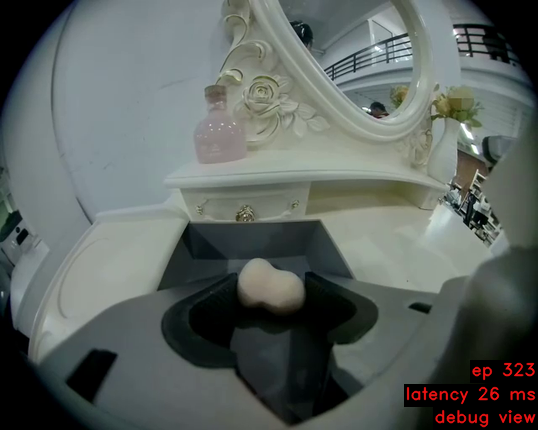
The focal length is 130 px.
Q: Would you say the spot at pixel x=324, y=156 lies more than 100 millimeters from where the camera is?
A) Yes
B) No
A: A
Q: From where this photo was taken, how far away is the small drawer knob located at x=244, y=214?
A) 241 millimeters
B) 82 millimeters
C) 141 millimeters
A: C
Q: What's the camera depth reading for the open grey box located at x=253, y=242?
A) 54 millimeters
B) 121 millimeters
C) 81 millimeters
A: B
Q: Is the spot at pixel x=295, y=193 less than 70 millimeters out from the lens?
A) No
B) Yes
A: A
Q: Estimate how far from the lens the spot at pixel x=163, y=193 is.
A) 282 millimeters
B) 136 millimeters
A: A
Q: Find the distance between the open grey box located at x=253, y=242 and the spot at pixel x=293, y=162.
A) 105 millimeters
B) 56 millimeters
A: A
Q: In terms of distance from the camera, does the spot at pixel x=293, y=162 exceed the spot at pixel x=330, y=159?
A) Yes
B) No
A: B
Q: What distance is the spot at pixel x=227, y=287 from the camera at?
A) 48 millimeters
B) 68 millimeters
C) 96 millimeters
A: B
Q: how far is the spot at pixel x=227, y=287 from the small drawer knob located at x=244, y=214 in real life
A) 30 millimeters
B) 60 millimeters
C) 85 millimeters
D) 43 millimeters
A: C
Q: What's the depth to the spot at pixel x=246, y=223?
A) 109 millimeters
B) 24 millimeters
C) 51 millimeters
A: A
